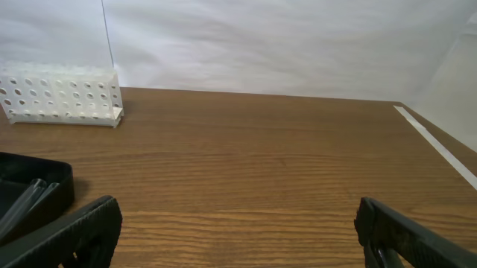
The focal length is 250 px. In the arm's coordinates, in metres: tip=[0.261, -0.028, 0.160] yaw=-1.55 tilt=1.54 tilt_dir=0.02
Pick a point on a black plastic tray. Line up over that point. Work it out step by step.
Black plastic tray: pixel (22, 168)
Where the gripper would land: below the image
Error right in the image: about -0.271 m
Error up in the image: about 0.174 m
Image right, in the arm's axes = (cos(yaw), sin(yaw)) = (cos(-1.55), sin(-1.55)) = (0.021, -1.000)
Image up, in the arm's axes = (-sin(yaw), cos(yaw)) = (1.000, 0.021)
Move = error right * image right + error up * image up = -0.271 * (0.021, -1.000) + 0.174 * (1.000, 0.021) = (0.168, 0.275) m
Target = tip + move = (0.261, -0.028) + (0.168, 0.275) = (0.429, 0.247) m
Distance to move = sqrt(0.168^2 + 0.275^2) = 0.322 m
Already lined up (within 0.02 m)? 0.322 >= 0.02, so no
